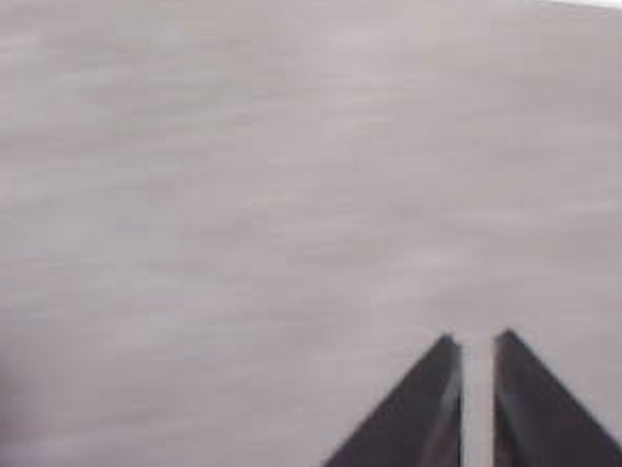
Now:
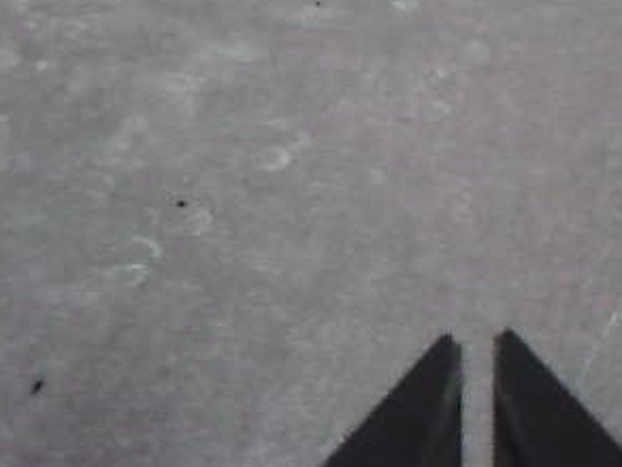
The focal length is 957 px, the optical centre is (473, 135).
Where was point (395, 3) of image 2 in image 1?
[592, 204]
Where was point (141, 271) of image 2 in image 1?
out of view
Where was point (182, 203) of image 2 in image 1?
hidden
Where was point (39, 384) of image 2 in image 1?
out of view
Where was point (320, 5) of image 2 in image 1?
[526, 206]
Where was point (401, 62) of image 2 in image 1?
[598, 272]
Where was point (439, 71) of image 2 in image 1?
out of view
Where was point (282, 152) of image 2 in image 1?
hidden
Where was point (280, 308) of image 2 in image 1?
out of view
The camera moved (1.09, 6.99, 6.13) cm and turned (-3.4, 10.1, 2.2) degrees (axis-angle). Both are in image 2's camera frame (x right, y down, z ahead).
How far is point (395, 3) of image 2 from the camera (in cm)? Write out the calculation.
Same point in image 1: (592, 204)
Lens distortion: small
Without the rotation = (592, 204) rotated by (3.4, -10.1, -2.2) degrees = (424, 145)
Parallax in y = 145 − 3 = 142 px
Pixels from centre = 145 − 135 = 10 px
Depth = (focal length × move down − pixels from centre × move ahead) ÷ parallax = (957 × 6.99 − 10 × 6.13) ÷ 142 = (6689.43 − 61.3) ÷ 142 = 6628.13 ÷ 142 = 46.7 cm
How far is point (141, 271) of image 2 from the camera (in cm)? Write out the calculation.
Same point in image 1: out of view, so can't triangulate
Estimated depth ≈ 29.5 cm
